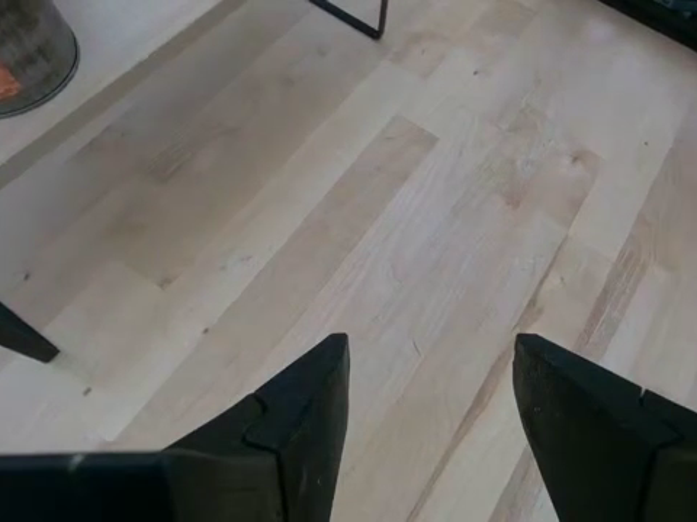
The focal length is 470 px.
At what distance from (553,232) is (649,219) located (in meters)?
0.096

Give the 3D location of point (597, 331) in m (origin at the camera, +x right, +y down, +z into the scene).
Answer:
(0.199, 0.056, 0.360)

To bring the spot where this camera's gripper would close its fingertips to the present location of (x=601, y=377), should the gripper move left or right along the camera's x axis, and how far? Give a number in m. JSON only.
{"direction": "right", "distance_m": 0.024}

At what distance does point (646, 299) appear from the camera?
37.3 centimetres

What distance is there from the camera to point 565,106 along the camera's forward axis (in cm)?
45.2

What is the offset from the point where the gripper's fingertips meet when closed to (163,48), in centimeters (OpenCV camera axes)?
(-11.9, -13.6, 15.6)

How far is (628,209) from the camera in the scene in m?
0.407

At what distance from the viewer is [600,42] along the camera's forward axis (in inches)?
19.30

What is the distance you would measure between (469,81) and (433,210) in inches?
6.10

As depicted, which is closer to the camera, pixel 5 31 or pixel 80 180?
pixel 5 31

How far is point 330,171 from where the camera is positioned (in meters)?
0.409

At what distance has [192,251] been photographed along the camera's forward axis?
375 millimetres

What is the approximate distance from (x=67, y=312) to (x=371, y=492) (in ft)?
0.821

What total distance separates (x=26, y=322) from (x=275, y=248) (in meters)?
0.181

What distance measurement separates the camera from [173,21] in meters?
0.269

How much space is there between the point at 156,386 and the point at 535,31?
49.9cm

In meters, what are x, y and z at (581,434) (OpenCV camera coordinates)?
(0.037, 0.028, 0.072)

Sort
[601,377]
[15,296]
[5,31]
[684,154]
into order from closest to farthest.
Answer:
1. [601,377]
2. [5,31]
3. [15,296]
4. [684,154]

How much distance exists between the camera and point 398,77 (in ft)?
1.497

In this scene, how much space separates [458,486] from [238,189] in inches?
11.14

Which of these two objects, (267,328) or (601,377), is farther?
(267,328)

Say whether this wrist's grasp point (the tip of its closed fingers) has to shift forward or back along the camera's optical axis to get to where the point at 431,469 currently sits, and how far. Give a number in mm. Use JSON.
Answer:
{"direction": "forward", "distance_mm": 209}

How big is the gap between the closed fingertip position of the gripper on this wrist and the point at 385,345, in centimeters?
24.6

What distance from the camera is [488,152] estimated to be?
1.394 feet

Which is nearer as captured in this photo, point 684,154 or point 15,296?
point 15,296

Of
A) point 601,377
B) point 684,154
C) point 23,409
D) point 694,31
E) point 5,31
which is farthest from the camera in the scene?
point 694,31

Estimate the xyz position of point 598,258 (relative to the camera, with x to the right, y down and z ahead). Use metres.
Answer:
(0.214, -0.002, 0.386)
